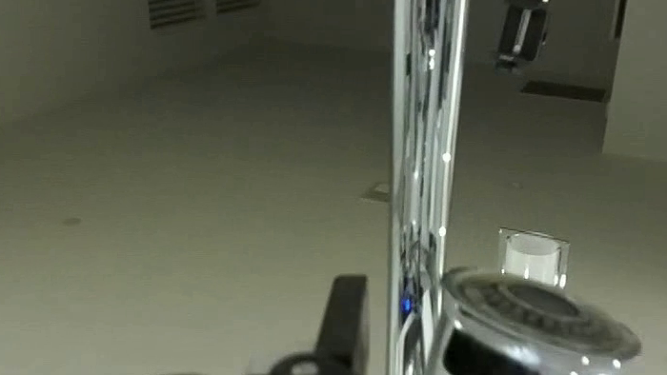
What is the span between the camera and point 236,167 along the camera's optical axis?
4718mm

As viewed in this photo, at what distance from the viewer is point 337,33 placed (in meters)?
7.708

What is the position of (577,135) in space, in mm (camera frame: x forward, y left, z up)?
(5342, -1921, 413)

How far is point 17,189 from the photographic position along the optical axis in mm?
4366

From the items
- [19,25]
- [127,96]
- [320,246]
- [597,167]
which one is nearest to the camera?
[320,246]

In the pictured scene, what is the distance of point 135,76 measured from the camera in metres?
6.646

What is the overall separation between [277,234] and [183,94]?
2838 mm

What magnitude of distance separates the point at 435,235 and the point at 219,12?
24.751 ft

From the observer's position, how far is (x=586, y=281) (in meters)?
3.346

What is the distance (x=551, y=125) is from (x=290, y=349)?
3.551m

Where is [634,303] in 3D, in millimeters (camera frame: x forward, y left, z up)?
(3132, -1413, -544)

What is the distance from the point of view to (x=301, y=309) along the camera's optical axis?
3.151 metres

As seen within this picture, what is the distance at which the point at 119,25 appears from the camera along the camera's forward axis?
6391 mm

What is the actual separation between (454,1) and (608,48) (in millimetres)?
6631

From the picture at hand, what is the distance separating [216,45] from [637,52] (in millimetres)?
4412

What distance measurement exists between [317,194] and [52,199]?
4.929 feet

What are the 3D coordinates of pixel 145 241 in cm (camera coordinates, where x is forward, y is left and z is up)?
(377.9, 96.3, -28.4)

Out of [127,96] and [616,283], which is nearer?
[616,283]

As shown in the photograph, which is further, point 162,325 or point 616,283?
point 616,283

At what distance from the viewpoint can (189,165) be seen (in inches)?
188.17

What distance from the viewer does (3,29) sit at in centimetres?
540.8

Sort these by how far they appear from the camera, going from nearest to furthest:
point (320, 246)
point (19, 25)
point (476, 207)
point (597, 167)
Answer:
point (320, 246) → point (476, 207) → point (597, 167) → point (19, 25)

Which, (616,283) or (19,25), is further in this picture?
(19,25)
